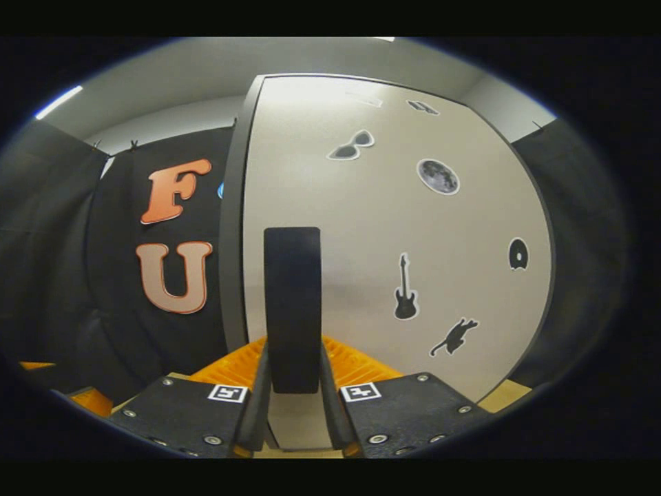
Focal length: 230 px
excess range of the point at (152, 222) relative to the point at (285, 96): 35.8 centimeters.
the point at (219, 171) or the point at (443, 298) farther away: The point at (219, 171).
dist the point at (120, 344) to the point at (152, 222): 54.0 centimeters.
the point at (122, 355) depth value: 41.0 centimeters.
